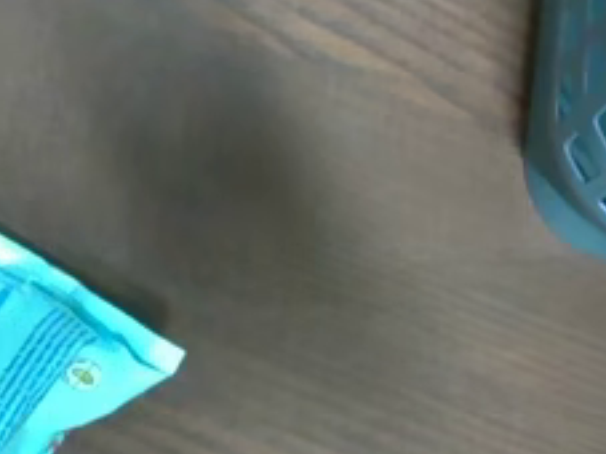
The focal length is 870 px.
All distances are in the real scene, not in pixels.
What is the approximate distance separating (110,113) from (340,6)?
11.8cm

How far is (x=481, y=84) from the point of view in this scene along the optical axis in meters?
0.40

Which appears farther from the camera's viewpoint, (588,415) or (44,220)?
(588,415)

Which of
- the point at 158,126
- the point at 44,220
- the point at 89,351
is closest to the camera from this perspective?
the point at 89,351

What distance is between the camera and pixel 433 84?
38.6 cm

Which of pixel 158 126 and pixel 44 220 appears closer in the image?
pixel 44 220

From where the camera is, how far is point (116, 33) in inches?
13.61

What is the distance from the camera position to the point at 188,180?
333 mm

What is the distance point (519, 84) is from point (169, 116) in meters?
0.16

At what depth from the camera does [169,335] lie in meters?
0.31

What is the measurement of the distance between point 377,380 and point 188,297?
7.8cm

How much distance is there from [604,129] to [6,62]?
22.5 cm

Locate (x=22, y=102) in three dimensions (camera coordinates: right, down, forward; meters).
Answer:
(-0.107, -0.047, 0.322)

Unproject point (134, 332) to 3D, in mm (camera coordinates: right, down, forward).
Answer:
(-54, 34, 276)

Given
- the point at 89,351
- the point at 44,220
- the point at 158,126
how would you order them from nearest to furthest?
the point at 89,351 < the point at 44,220 < the point at 158,126

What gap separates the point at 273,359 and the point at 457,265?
89 millimetres

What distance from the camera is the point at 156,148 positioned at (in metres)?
0.33

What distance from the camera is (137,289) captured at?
1.023 feet

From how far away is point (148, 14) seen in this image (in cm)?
35.4

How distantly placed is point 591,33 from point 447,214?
0.293 feet

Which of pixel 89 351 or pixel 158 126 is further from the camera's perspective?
pixel 158 126

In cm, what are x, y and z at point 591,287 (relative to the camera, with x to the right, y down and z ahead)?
(12.0, 2.5, 37.5)

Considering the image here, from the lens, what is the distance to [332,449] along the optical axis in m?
0.31
